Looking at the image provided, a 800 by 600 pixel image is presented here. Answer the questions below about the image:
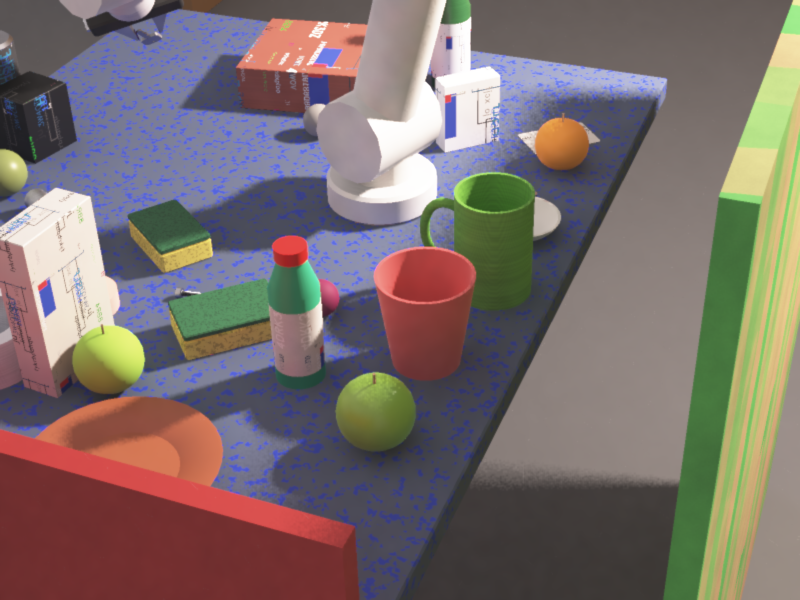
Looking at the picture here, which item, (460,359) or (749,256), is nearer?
(749,256)

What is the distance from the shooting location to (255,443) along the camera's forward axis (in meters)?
1.122

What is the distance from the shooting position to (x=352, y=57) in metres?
1.632

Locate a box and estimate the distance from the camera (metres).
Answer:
(35, 116), 1.517 metres

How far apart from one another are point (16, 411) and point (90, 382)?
0.076 m

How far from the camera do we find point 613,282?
2493 millimetres

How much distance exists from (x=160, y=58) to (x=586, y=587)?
3.162 ft

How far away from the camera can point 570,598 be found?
1847 millimetres

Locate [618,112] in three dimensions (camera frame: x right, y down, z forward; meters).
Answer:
(0.274, -0.235, 1.614)

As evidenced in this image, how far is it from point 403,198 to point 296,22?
1.470 ft

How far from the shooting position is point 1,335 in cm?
117.9

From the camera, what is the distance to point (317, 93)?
1.612m

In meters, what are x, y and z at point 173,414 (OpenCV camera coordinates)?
(-0.200, 0.101, 1.138)

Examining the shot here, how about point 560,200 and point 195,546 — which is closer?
point 195,546

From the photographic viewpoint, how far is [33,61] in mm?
3390

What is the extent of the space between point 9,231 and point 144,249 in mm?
276

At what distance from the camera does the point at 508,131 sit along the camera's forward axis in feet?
5.184

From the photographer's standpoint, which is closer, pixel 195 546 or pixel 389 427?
pixel 195 546
